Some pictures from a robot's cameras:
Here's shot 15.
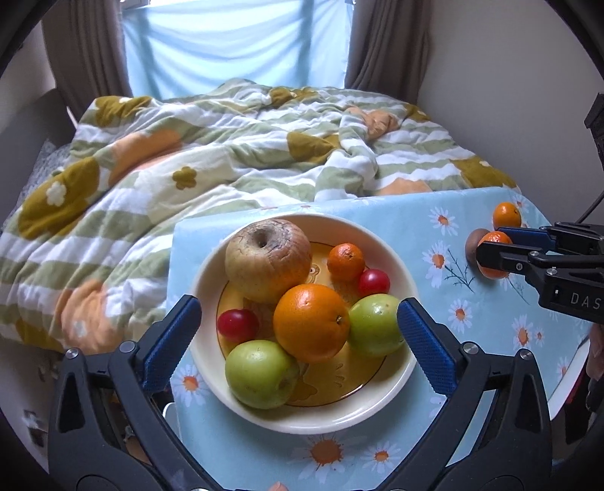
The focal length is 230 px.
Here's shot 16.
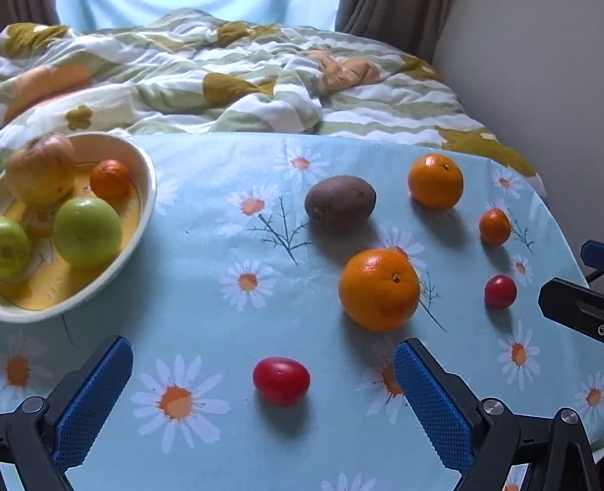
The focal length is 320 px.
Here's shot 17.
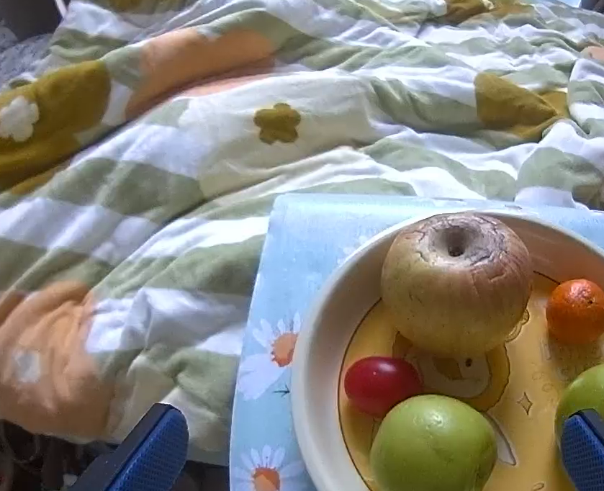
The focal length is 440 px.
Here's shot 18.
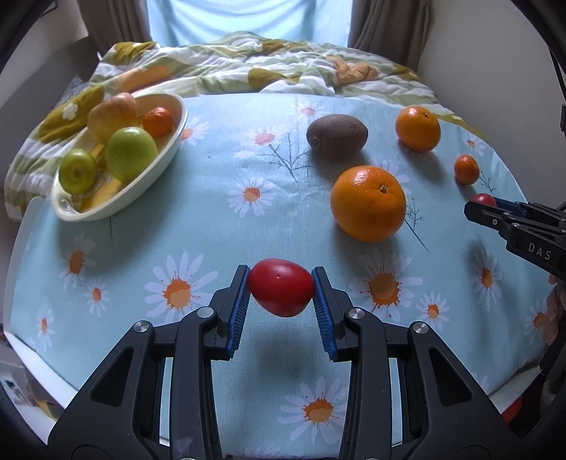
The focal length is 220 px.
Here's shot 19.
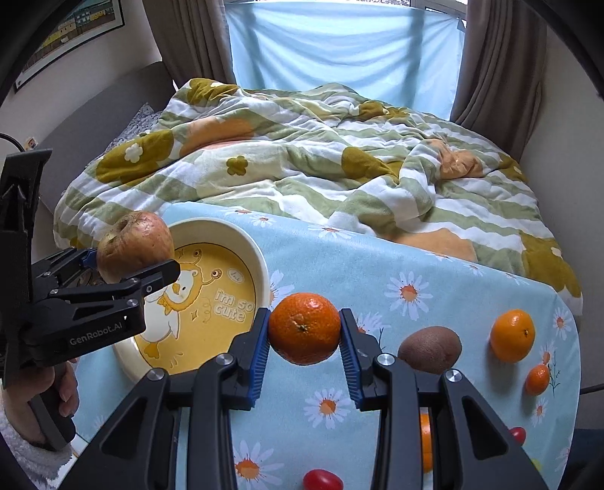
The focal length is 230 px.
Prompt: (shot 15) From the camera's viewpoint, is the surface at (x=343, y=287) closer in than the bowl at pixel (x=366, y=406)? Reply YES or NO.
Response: NO

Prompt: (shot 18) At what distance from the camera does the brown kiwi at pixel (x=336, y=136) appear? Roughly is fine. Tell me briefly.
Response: That's 18 centimeters.

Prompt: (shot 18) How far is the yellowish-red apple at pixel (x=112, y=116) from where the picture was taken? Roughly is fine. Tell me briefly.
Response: Roughly 17 centimeters from the viewpoint.

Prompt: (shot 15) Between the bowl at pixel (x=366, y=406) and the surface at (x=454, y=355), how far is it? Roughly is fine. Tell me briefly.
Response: Somewhere around 11 centimeters.

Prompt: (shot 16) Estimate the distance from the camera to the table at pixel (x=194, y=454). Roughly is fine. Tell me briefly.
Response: It's roughly 16 centimeters from the lens.

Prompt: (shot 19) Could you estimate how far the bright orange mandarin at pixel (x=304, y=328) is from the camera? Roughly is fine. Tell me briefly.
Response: Estimated at 10 centimeters.

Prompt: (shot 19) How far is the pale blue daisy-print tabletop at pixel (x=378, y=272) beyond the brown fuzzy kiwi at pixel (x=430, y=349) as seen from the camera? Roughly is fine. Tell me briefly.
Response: Around 8 centimeters, I think.

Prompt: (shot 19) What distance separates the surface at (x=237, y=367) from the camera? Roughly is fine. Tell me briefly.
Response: That's 7 centimeters.

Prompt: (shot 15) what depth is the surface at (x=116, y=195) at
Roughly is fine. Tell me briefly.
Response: About 46 centimeters from the camera.

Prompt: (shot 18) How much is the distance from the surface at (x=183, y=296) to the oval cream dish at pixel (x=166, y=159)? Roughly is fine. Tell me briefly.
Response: ~12 centimeters

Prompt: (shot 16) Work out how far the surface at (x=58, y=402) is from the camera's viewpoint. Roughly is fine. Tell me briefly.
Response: It's about 6 centimeters away.

